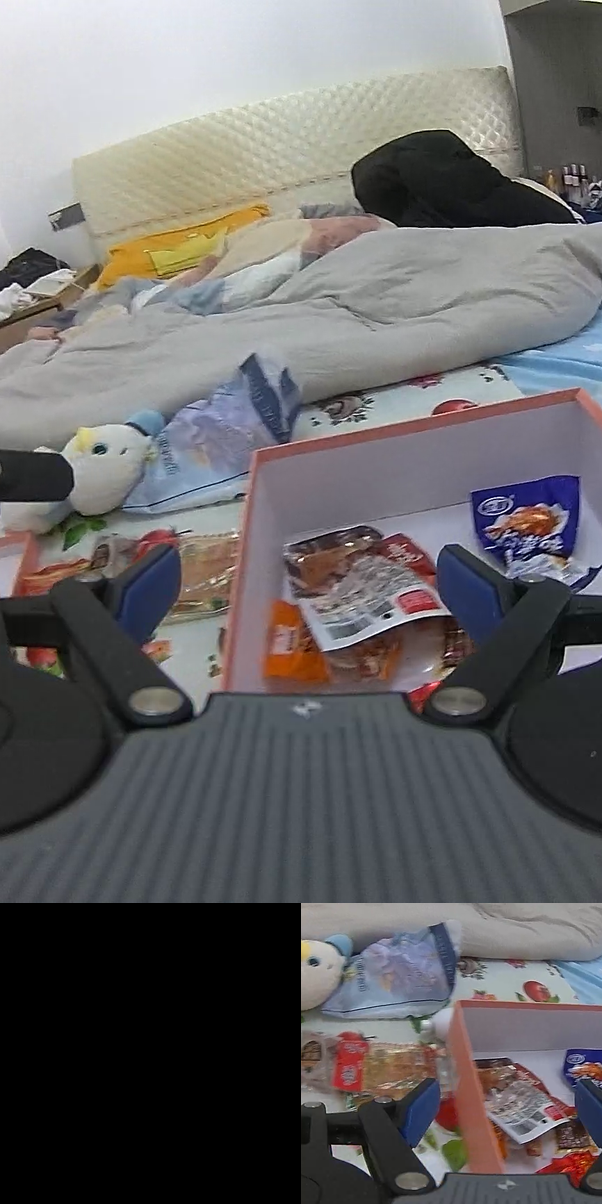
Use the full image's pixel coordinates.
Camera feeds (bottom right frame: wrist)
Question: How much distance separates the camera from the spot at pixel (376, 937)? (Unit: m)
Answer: 0.598

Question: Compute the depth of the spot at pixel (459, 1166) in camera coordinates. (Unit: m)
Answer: 0.420

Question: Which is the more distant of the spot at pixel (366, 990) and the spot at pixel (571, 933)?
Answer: spot at pixel (571, 933)

